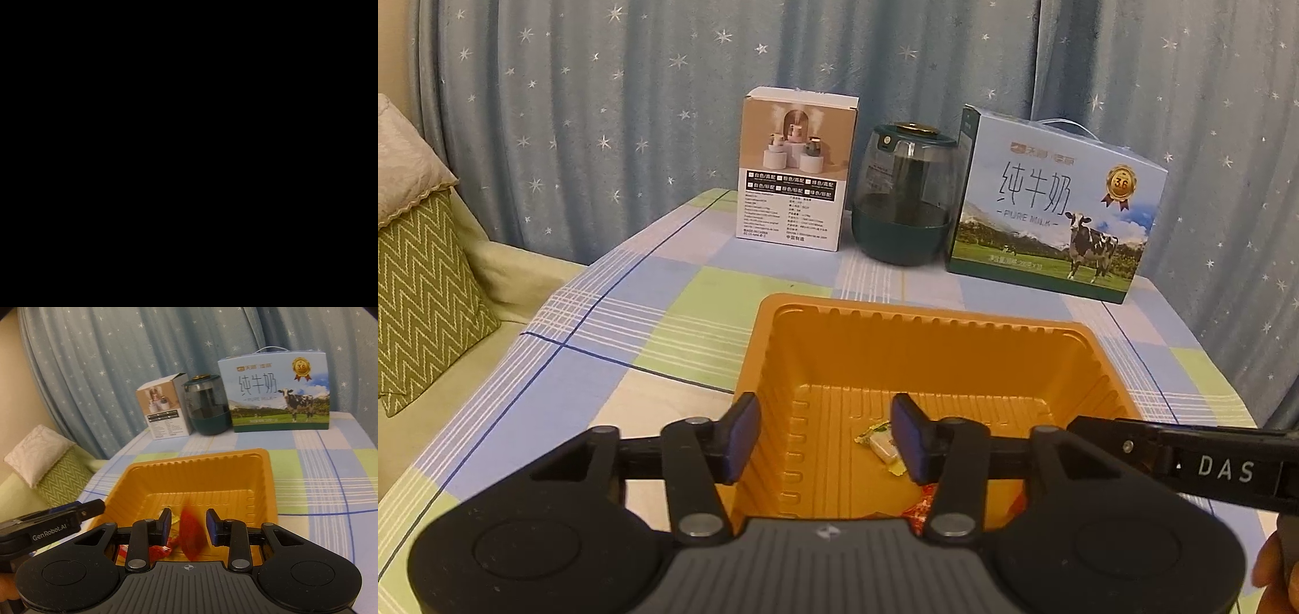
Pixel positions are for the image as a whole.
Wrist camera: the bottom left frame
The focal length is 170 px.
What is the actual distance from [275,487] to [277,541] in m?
0.238

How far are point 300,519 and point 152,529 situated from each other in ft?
0.733

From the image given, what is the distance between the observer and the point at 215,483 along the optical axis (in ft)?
1.000

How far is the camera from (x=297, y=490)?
10.04 inches

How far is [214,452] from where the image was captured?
1.390 ft

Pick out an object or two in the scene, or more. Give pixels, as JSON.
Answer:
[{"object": "blurred red packet", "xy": [191, 537]}]

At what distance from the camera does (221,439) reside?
46.0 cm

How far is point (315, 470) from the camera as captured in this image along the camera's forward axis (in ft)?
0.888

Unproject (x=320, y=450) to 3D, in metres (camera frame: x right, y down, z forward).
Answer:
(0.285, -0.043, 0.304)

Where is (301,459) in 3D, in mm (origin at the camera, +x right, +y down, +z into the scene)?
(228, -20, 303)

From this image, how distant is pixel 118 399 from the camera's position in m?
0.814

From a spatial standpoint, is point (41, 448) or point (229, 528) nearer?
point (229, 528)

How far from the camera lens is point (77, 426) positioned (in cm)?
108.8

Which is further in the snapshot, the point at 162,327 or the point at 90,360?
the point at 90,360

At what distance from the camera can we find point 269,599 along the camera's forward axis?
0.038 metres

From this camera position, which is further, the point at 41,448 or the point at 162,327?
the point at 41,448

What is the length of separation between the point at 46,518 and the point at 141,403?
1.576 feet

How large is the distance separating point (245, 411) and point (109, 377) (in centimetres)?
70.2
